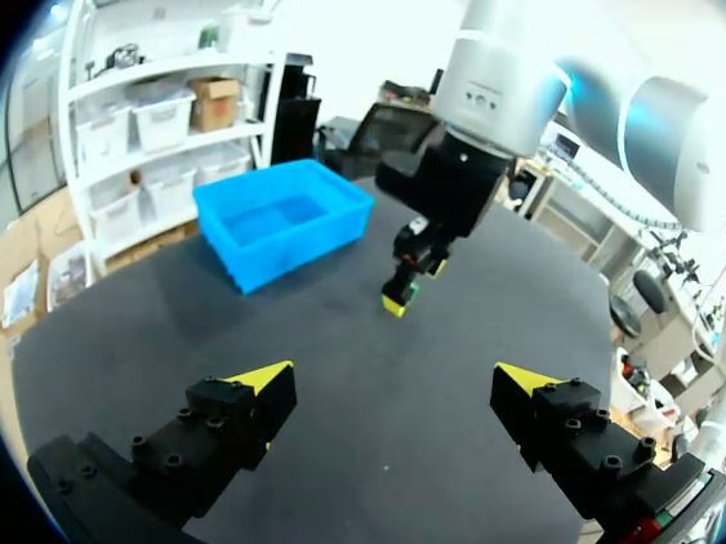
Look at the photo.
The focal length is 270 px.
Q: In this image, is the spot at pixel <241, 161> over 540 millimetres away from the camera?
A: yep
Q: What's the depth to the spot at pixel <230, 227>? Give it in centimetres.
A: 38.4 centimetres
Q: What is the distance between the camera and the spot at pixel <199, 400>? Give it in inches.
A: 2.7 inches
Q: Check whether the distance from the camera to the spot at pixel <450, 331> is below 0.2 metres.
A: nope
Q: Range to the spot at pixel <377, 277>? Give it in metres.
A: 0.387 metres
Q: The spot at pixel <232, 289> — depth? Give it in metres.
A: 0.312 metres
